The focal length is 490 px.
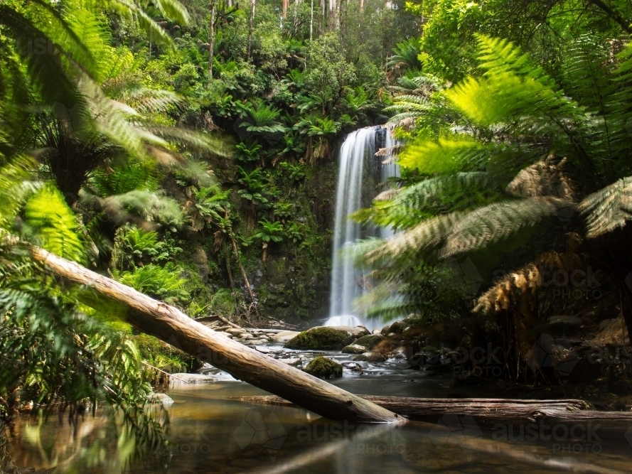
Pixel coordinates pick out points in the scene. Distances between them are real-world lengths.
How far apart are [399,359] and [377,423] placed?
11.6 ft

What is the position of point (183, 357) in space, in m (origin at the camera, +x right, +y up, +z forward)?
(-1.52, -1.37, 5.53)

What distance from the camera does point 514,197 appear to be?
314 cm

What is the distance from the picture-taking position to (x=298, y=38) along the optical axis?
17728 millimetres

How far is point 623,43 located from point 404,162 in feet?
5.63

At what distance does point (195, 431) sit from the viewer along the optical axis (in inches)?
115

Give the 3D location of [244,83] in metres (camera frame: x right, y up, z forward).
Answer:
(-2.05, 4.42, 13.95)

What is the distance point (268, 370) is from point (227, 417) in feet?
2.63

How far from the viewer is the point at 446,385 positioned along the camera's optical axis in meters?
4.39

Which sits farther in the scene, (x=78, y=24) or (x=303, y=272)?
(x=303, y=272)

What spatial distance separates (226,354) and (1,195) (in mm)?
1350

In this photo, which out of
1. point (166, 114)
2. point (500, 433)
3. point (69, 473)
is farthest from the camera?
point (166, 114)

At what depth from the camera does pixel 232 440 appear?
2.74 m

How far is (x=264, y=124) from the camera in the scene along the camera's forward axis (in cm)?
1338

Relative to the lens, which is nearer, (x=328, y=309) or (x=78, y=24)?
(x=78, y=24)

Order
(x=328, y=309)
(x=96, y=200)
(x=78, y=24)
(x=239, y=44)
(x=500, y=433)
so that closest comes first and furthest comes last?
(x=500, y=433), (x=78, y=24), (x=96, y=200), (x=328, y=309), (x=239, y=44)

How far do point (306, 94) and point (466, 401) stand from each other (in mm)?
12565

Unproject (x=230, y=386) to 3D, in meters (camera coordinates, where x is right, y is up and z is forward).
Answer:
(-0.85, -1.49, 4.85)

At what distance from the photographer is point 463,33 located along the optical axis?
19.8ft

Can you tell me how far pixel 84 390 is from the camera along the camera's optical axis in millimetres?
1865

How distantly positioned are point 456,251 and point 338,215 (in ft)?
32.5

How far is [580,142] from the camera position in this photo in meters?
3.11
